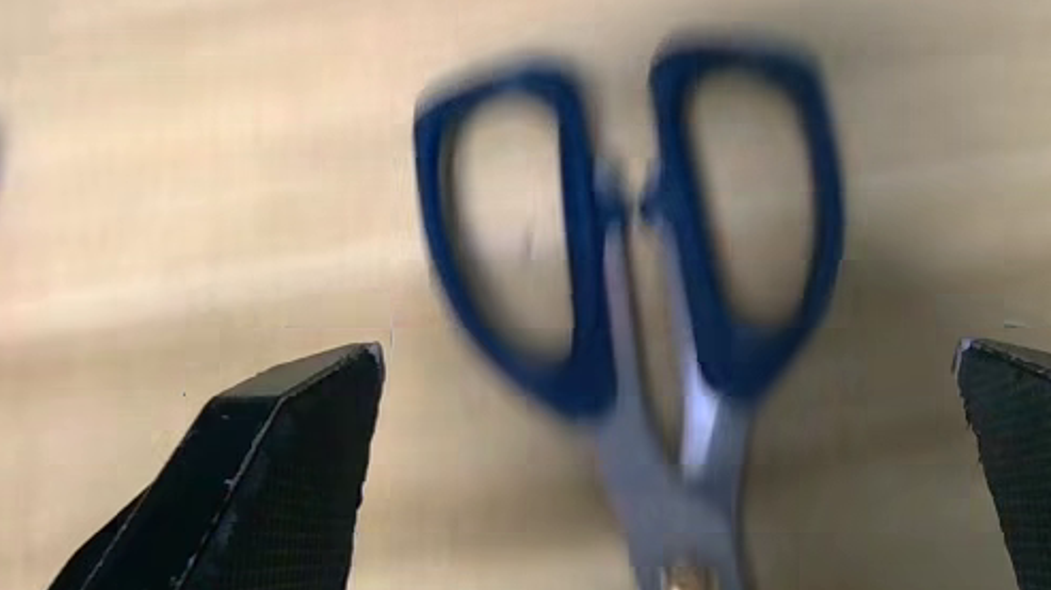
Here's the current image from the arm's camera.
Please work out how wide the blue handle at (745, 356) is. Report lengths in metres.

0.038 m

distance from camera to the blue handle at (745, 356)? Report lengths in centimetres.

16.2 cm

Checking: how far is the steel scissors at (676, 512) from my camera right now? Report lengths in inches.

6.1 in

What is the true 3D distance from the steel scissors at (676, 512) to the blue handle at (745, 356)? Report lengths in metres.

0.032 m

